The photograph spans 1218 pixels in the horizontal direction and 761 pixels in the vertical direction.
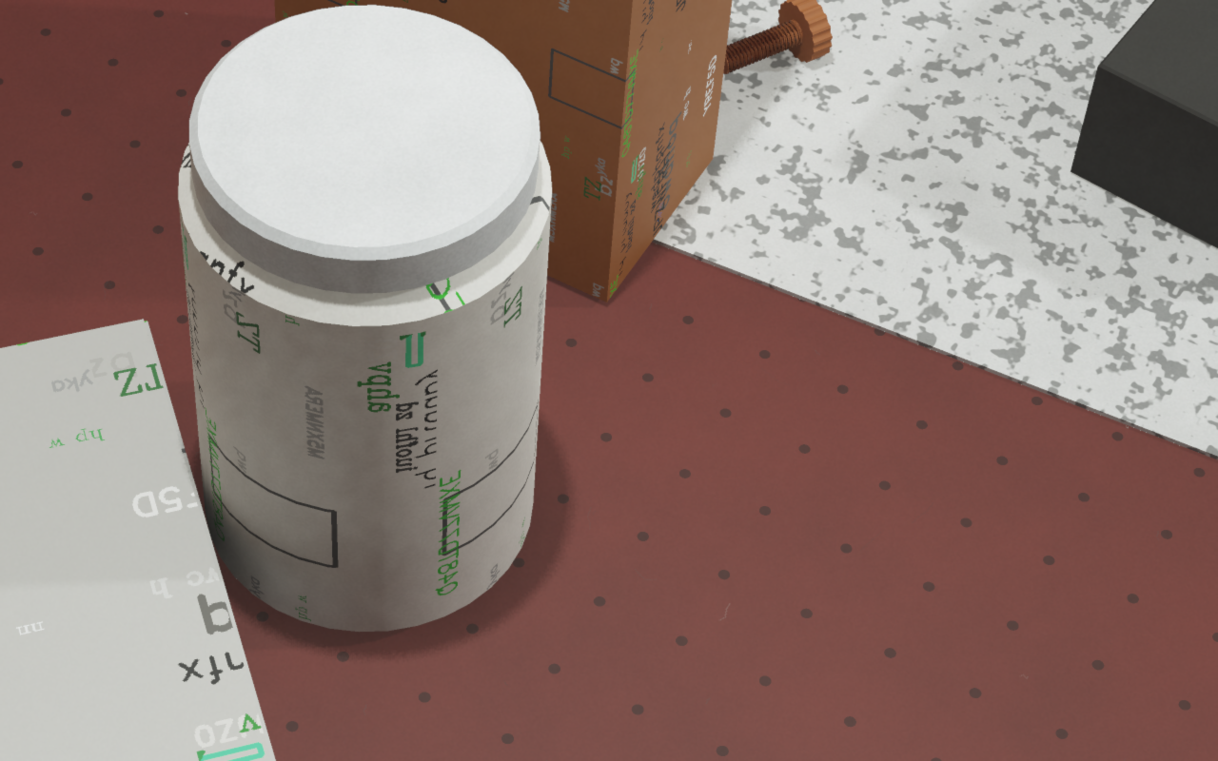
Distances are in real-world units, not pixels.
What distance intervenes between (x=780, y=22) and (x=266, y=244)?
0.28 m

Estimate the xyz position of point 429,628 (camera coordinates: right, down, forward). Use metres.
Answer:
(-0.045, 0.063, 0.750)

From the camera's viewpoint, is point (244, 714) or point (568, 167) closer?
point (244, 714)

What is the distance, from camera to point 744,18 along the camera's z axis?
0.89 meters

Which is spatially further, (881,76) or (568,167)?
(881,76)

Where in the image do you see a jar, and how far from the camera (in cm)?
(366, 313), 64.8 cm

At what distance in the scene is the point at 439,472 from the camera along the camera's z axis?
69.7cm

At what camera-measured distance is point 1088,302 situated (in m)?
0.83

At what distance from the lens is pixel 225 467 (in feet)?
2.34

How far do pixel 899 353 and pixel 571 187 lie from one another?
103 mm

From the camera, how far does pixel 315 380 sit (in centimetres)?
66.5

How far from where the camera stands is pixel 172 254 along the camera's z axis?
2.700 ft

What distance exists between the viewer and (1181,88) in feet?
2.69

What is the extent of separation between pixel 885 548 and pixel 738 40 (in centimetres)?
17.4

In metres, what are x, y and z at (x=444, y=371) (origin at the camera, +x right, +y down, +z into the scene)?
(-0.037, -0.002, 0.668)

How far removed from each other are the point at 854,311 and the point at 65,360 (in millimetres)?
217

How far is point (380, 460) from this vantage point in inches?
27.04

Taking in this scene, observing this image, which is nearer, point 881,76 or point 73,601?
point 73,601
